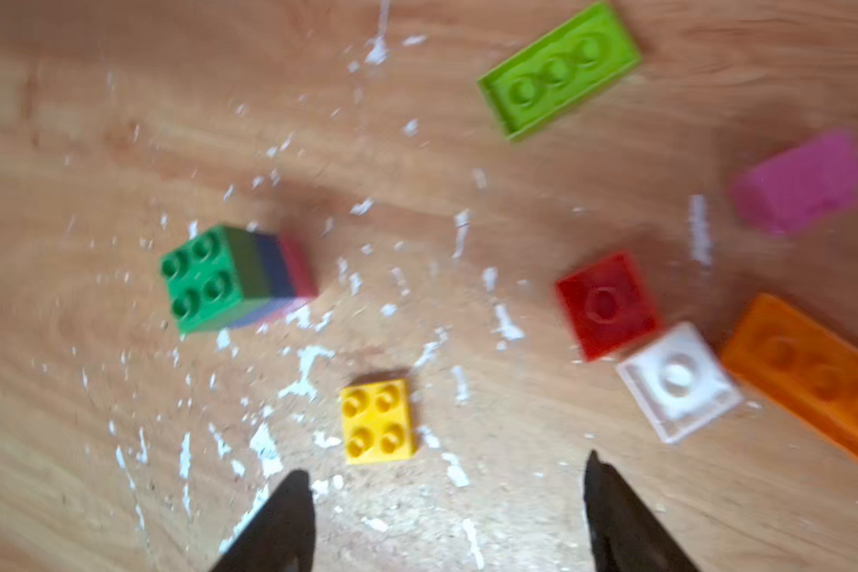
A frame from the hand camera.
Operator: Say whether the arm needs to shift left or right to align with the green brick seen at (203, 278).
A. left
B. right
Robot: A
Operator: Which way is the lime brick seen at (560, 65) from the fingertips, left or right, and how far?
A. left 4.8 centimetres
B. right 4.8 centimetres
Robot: B
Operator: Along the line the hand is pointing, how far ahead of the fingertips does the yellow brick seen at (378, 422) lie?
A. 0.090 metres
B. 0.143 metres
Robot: A
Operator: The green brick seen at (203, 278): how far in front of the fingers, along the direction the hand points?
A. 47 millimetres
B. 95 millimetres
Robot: B
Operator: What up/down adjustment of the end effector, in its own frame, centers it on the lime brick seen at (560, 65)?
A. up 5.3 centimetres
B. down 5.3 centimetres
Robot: A
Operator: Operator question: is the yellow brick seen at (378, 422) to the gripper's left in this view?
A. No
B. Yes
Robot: B
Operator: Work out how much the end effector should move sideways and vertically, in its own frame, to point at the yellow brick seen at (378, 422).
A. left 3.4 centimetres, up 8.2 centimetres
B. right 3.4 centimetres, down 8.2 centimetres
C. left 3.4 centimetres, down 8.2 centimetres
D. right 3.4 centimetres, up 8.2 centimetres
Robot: C
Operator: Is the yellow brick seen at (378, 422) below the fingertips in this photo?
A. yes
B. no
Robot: B
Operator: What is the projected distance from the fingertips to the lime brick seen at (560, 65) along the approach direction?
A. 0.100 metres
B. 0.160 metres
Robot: B
